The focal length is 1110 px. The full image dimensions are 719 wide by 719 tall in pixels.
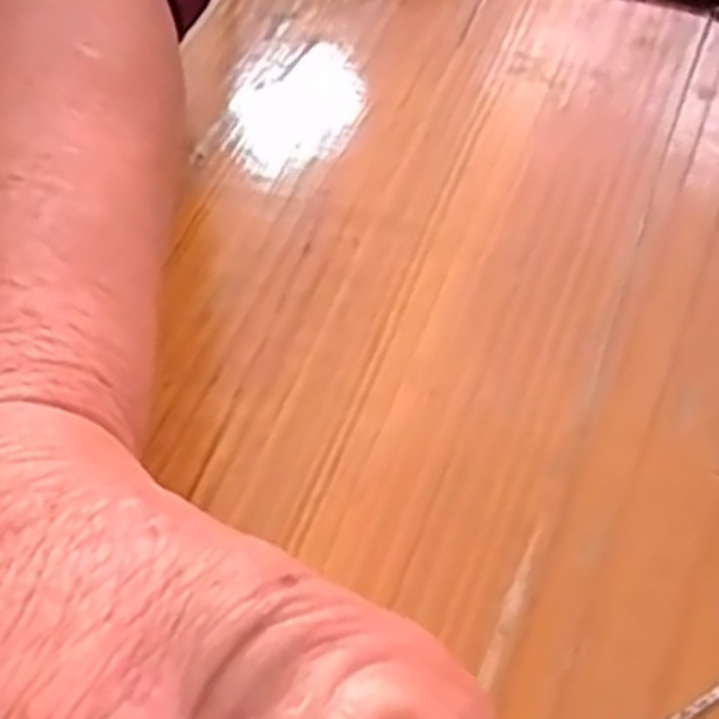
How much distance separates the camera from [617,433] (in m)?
0.24

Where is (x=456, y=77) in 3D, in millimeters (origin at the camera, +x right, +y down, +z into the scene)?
(27, -79, 311)

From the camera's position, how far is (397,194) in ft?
0.93

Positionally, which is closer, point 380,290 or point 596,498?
point 596,498

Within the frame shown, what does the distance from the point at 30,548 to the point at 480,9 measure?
25.2cm

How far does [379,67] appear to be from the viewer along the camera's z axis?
0.32m

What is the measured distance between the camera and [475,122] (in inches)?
11.79

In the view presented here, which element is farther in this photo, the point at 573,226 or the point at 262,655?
the point at 573,226

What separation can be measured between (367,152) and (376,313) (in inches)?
2.16

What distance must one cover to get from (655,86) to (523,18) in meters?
0.05

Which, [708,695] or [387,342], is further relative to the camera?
[387,342]

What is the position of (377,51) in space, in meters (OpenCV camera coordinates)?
(0.005, -0.089, 0.318)

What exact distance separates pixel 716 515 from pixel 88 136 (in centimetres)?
14.7

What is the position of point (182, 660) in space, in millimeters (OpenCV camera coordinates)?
(-18, 31, 112)

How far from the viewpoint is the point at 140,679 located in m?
0.11

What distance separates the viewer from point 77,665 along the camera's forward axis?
4.28 inches

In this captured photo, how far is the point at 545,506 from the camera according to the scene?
0.23m

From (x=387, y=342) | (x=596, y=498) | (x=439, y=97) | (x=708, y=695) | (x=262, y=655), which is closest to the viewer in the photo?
(x=262, y=655)

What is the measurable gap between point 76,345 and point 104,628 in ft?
0.22

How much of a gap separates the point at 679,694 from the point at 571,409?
0.06m

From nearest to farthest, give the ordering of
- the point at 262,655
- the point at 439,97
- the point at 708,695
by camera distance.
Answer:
the point at 262,655, the point at 708,695, the point at 439,97

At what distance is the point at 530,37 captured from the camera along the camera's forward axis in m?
0.32

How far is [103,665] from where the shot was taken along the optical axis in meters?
0.11
